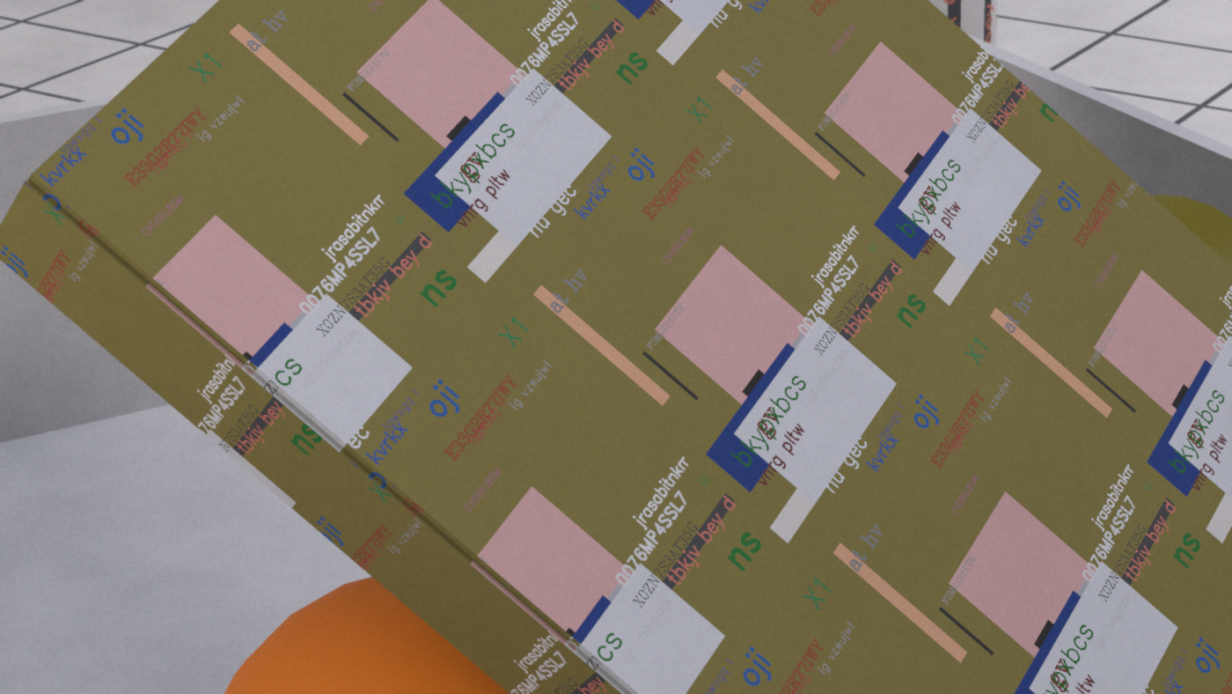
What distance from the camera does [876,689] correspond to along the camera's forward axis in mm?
379

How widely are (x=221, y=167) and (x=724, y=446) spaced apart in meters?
0.08

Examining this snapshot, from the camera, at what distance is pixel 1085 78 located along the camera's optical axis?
84.4 centimetres

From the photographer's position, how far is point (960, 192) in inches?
16.91

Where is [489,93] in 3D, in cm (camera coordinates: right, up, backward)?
(-1.8, 3.5, -39.6)

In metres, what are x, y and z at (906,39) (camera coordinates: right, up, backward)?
(0.045, 0.048, -0.440)

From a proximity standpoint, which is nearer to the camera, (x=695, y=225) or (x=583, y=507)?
(x=583, y=507)

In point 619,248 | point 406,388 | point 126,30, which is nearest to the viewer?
point 406,388

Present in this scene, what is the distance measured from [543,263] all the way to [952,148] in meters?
0.08

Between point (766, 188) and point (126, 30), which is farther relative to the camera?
point (126, 30)

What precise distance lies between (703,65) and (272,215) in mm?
79

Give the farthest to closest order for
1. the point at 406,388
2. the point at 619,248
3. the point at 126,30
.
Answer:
the point at 126,30 → the point at 619,248 → the point at 406,388

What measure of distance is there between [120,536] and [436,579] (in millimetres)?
224

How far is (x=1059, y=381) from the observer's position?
1.380 ft

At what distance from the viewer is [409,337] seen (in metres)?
0.37

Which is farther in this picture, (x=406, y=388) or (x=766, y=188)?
(x=766, y=188)

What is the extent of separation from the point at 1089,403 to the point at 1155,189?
0.17 metres

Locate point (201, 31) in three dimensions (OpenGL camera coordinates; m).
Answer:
(-0.055, 0.042, -0.379)

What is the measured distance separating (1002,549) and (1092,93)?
214 millimetres

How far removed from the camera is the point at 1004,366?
0.42 metres

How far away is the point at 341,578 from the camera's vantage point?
21.92 inches

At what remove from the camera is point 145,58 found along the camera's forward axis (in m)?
0.89

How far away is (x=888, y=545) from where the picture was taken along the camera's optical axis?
391 millimetres
